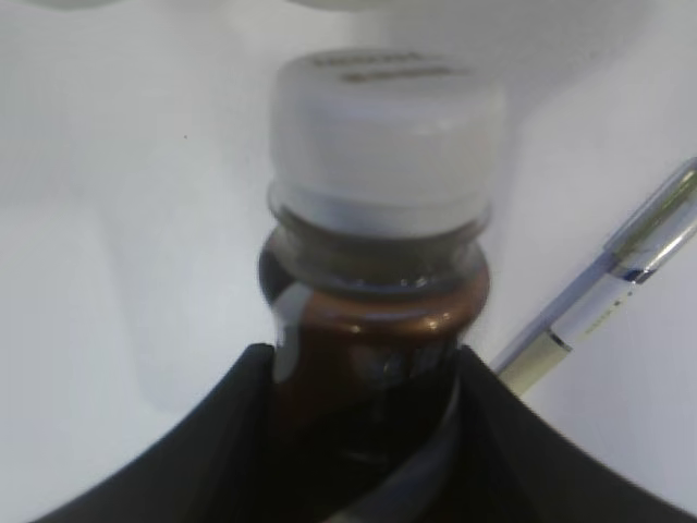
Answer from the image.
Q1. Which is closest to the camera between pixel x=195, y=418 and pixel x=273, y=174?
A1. Pixel x=195, y=418 is nearer.

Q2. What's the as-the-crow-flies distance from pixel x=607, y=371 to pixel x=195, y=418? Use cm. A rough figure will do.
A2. Looks like 18 centimeters.

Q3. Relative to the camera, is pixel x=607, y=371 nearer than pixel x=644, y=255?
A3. no

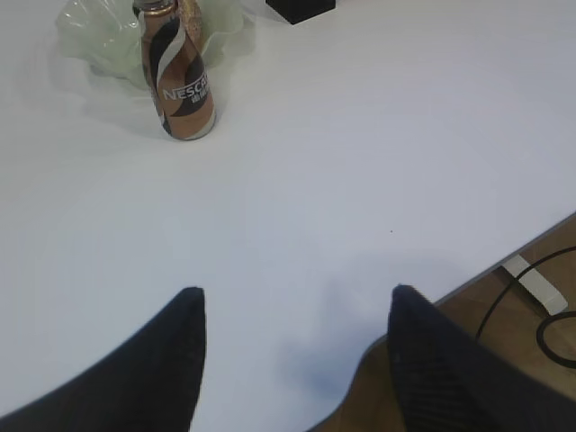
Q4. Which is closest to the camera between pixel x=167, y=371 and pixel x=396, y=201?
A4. Pixel x=167, y=371 is nearer.

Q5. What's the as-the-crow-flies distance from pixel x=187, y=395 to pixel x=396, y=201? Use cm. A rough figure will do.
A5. Looks like 34 centimeters.

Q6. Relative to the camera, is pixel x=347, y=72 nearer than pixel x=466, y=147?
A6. no

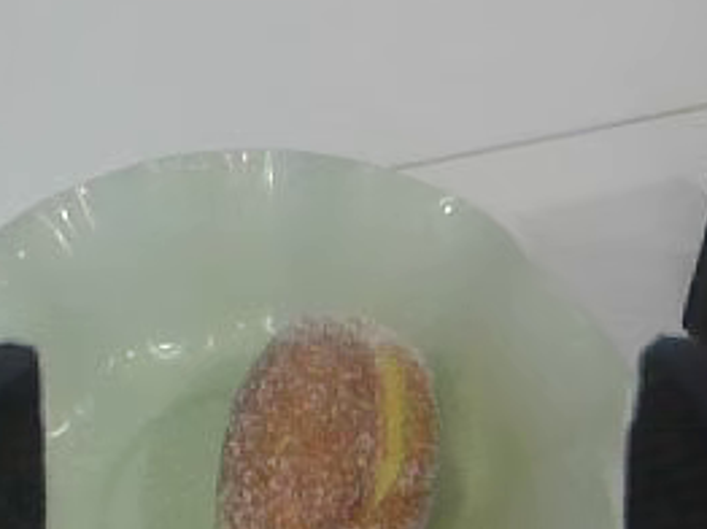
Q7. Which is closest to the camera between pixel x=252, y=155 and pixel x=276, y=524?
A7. Pixel x=276, y=524 is nearer.

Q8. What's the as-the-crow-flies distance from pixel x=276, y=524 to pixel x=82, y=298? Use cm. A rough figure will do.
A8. Looks like 12 centimeters.

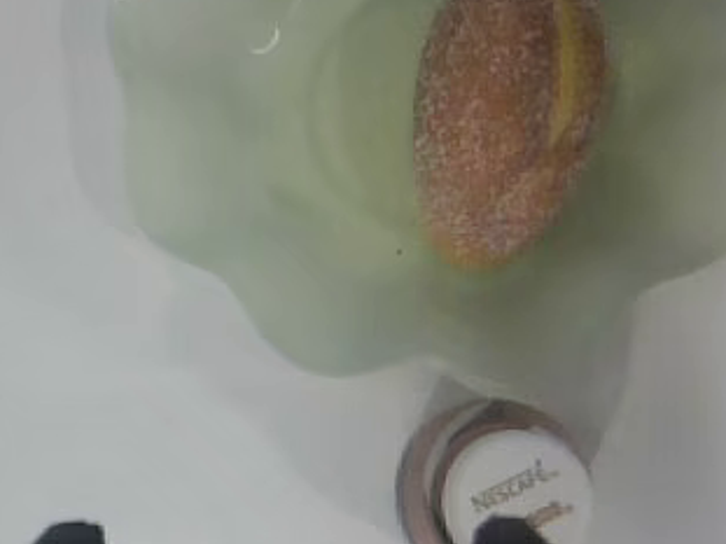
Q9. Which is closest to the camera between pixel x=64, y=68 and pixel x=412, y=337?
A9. Pixel x=412, y=337 is nearer.

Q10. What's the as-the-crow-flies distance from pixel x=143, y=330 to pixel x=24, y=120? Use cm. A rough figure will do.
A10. Looks like 10 centimeters.

